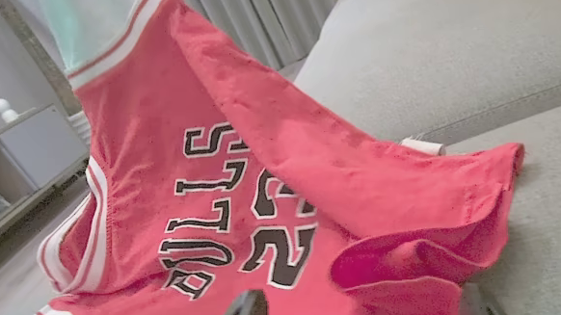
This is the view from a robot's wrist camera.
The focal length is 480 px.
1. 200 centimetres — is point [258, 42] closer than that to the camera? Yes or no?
no
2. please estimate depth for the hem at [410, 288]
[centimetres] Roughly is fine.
That's 18 centimetres.
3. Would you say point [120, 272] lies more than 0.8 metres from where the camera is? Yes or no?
no
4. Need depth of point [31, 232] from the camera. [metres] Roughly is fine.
The camera is 2.63 metres from point [31, 232].
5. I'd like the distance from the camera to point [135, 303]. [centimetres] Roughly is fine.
35 centimetres, roughly.
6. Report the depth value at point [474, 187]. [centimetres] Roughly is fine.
I'd say 24 centimetres.
